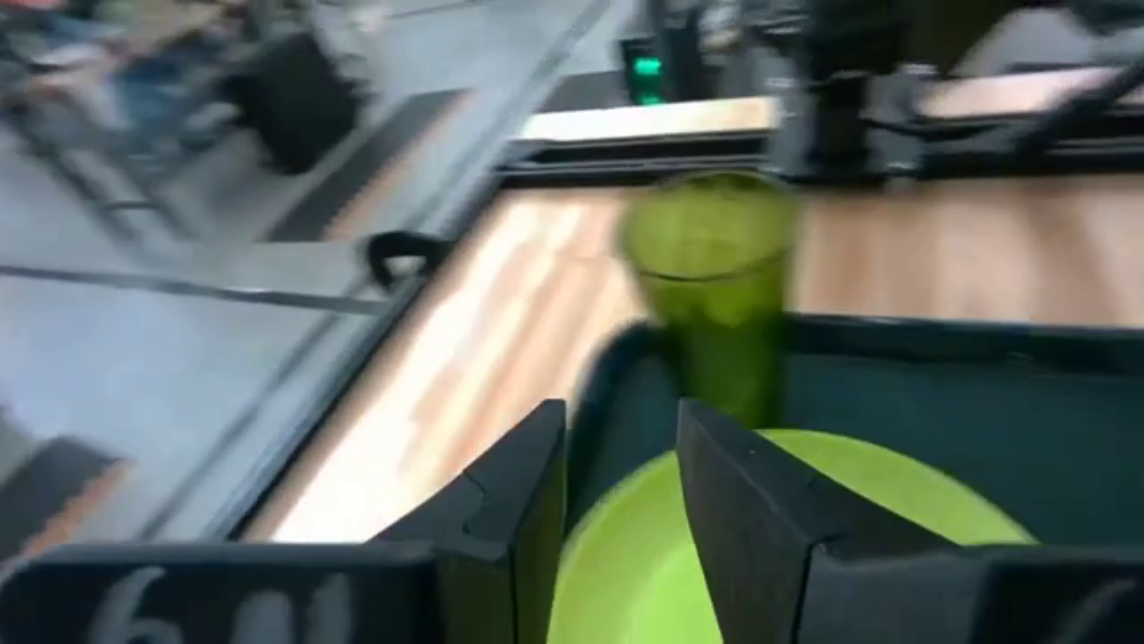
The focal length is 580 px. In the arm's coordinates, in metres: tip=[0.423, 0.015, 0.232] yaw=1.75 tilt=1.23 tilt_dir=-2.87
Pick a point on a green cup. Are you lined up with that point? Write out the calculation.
Green cup: pixel (706, 288)
Where the gripper would land, going straight down: below the picture
Error right in the picture ≈ 0.029 m
Error up in the picture ≈ 0.141 m
Picture right, in the arm's axes = (cos(yaw), sin(yaw)) = (cos(1.75), sin(1.75)) = (-0.178, 0.984)
Picture up, in the arm's axes = (-sin(yaw), cos(yaw)) = (-0.984, -0.178)
Move = error right × picture right + error up × picture up = 0.029 × (-0.178, 0.984) + 0.141 × (-0.984, -0.178) = (-0.144, 0.003) m
New position = tip + move = (0.423, 0.015) + (-0.144, 0.003) = (0.279, 0.018) m
Distance to move = √((-0.144)² + 0.003²) = 0.144 m
Lined up (within 0.02 m)? 0.144 ≥ 0.02, so no
